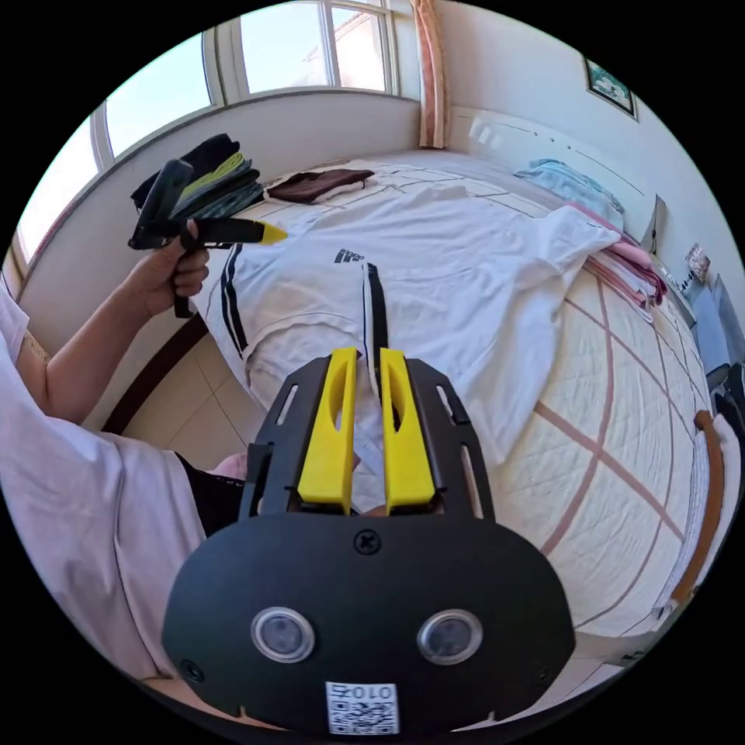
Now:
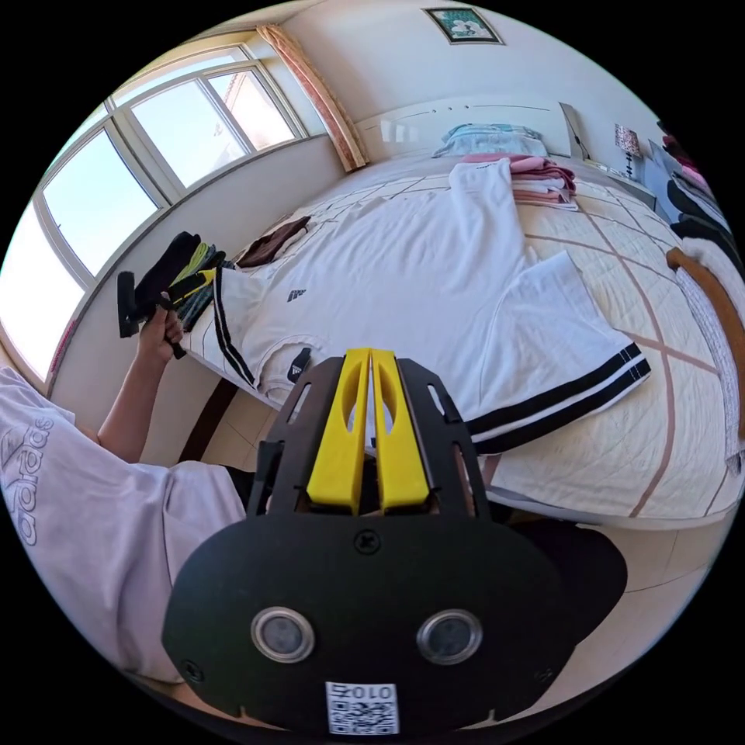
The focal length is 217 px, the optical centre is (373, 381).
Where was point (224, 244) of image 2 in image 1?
[262, 165]
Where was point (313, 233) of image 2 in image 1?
[372, 193]
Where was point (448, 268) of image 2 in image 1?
[547, 339]
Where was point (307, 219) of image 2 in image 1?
[368, 174]
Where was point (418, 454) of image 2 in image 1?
moved
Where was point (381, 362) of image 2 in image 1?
moved
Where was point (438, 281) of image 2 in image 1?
[535, 353]
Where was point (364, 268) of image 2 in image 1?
[442, 276]
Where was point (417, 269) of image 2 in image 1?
[512, 319]
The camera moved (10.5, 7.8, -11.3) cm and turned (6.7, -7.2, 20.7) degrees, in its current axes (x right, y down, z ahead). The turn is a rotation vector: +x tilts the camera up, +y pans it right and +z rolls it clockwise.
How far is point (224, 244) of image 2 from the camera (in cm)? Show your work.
In image 1: (262, 165)
Lens distortion: too large to triangulate
Depth by eye: about 120.4 cm
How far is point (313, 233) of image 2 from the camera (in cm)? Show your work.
In image 1: (372, 193)
Lens distortion: too large to triangulate
Depth by eye: about 72.5 cm
